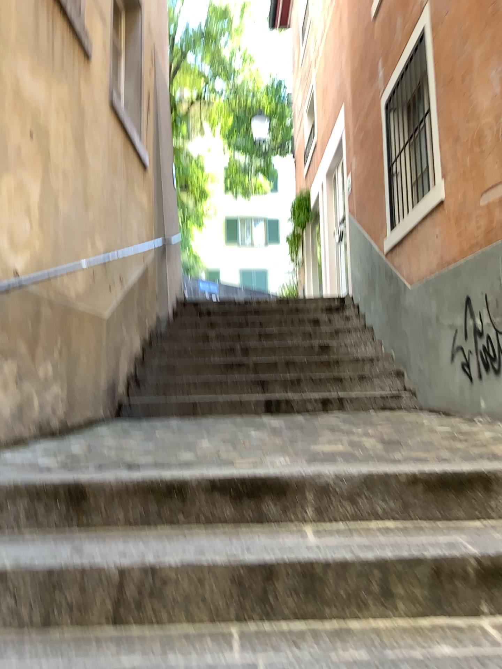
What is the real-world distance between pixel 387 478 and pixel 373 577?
1.25ft

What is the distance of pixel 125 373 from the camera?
15.5 feet

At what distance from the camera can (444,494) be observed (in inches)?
67.9

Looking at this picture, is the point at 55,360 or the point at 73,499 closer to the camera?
the point at 73,499

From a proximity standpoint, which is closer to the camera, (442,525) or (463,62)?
(442,525)

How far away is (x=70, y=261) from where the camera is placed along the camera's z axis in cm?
339

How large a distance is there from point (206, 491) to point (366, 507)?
0.49 meters

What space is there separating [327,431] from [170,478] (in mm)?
1195

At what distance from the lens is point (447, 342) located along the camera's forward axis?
3596 millimetres

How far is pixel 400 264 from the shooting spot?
484 centimetres

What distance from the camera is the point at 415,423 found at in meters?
2.83

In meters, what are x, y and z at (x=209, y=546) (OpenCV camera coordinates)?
(-0.12, 0.58, 1.50)

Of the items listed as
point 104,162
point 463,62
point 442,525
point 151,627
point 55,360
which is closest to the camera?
point 151,627

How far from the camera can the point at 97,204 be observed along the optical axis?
410cm

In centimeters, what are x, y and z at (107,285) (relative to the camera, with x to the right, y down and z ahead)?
(-109, -36, 422)

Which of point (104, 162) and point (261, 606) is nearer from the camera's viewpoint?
point (261, 606)

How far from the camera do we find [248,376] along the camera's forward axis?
15.9ft

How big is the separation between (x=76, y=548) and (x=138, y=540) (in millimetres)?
165

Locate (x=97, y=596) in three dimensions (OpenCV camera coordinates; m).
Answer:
(-0.38, 0.65, 1.37)

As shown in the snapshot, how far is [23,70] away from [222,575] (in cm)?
265

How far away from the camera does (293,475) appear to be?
1721 millimetres

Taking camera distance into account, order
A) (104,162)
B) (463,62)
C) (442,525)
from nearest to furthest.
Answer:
(442,525) < (463,62) < (104,162)

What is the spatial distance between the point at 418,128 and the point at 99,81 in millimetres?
2507
